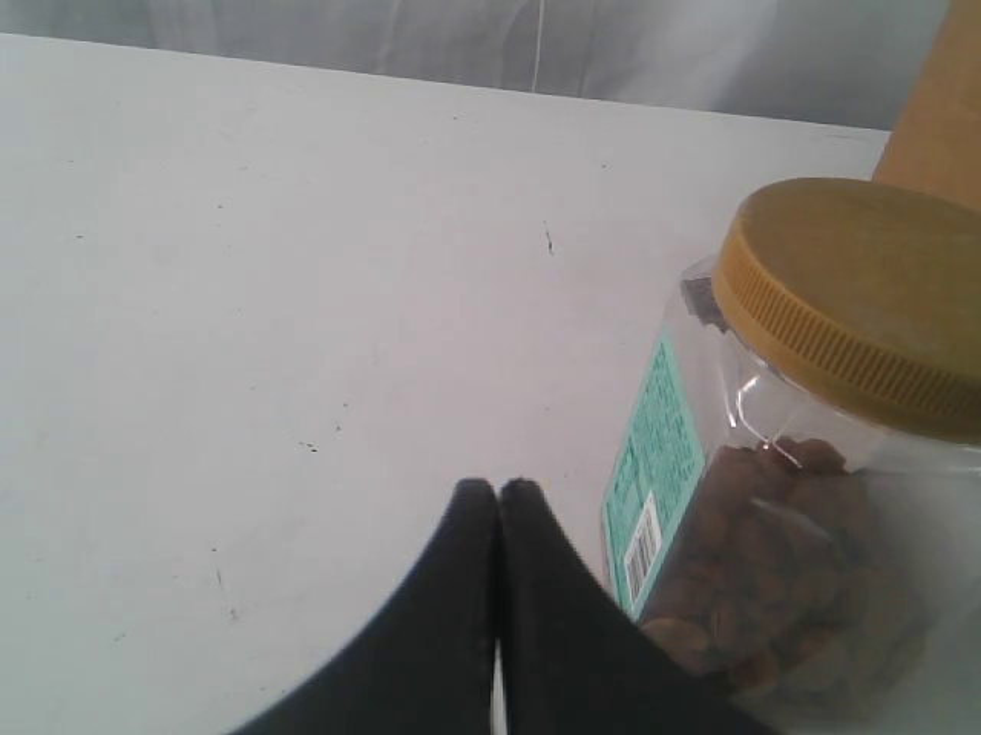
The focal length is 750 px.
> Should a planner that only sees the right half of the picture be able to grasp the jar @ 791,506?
yes
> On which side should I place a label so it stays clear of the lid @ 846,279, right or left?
left
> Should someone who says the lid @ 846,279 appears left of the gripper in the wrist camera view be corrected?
yes
